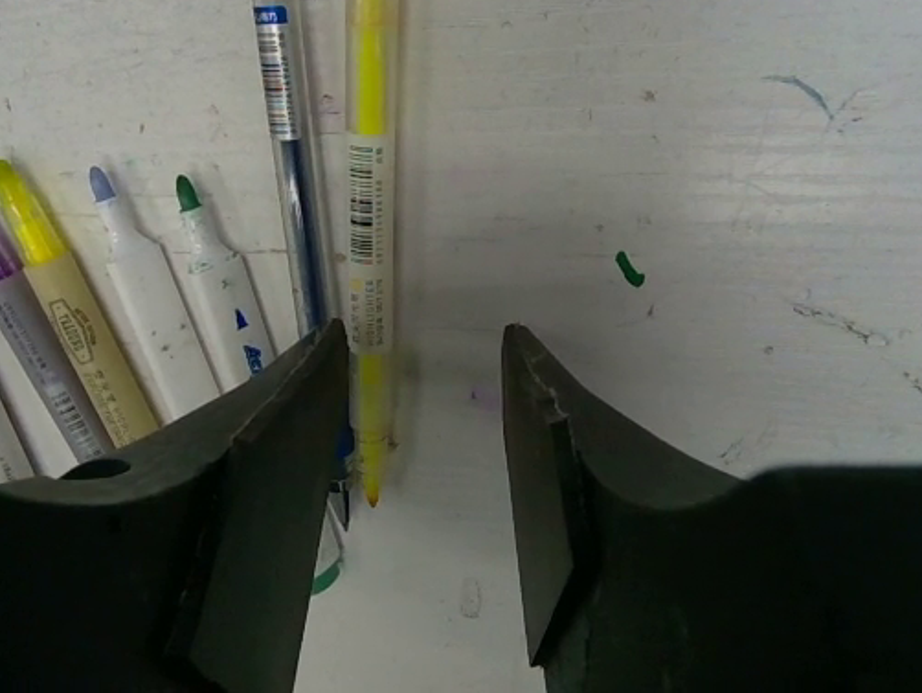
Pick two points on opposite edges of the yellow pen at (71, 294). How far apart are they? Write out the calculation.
Real size ~ 1.1 cm
Edge pixels: (45, 309), (89, 286)
Size in the image = sqrt((89 - 45)**2 + (309 - 286)**2) = 50 px
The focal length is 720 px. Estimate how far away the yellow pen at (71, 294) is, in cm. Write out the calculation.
Distance = focal length * real size / size in the image = 720 * 1.1 / 50 = 15.8 cm
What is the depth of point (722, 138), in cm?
13.1
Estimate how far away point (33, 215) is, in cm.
16.8
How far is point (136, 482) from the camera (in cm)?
6.9
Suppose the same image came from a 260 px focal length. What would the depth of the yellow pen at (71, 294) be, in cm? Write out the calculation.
Distance = focal length * real size / size in the image = 260 * 1.1 / 50 = 5.7 cm
